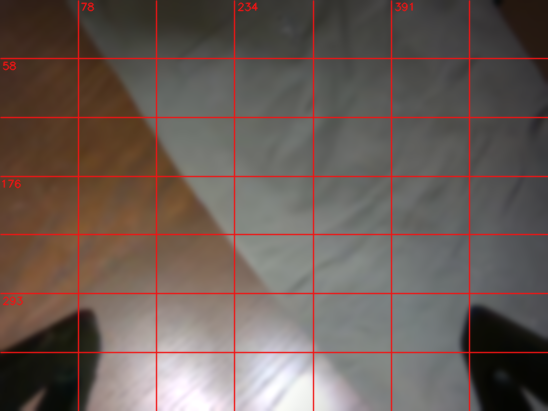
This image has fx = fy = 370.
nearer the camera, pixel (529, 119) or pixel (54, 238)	Pixel (54, 238)
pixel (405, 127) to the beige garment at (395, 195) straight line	0.049m
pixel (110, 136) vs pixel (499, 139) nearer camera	Pixel (110, 136)
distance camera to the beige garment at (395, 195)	0.268m
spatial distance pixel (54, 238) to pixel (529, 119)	0.363m
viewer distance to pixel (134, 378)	0.262m
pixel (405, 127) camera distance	0.259m
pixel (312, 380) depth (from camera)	0.290m
